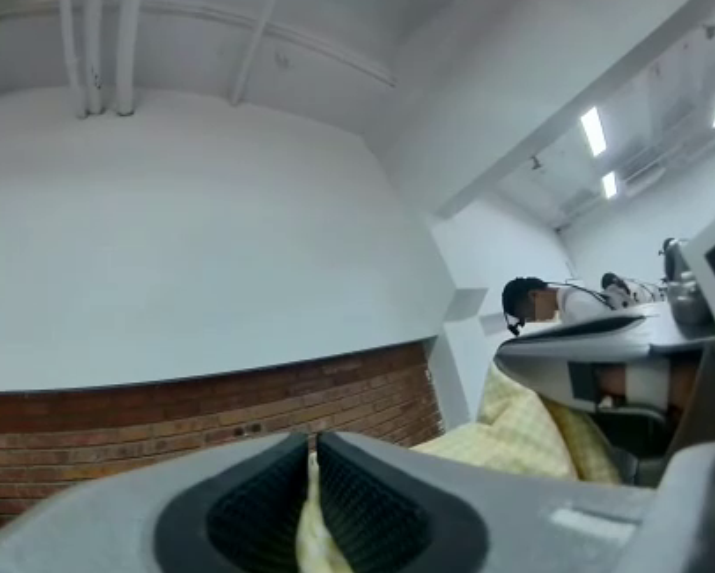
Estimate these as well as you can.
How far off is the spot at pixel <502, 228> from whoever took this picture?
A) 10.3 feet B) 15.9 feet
A)
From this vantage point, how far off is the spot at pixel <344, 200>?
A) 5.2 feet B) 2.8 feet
A)
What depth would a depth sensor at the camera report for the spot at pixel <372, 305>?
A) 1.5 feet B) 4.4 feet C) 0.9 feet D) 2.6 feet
B)
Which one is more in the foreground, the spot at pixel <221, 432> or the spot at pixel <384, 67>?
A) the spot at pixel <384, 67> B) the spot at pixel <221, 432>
B)
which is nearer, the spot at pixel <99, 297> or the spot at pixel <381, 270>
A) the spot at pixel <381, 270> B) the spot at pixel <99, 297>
B)
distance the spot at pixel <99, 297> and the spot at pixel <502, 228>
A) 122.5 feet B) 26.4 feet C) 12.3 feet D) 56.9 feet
C)
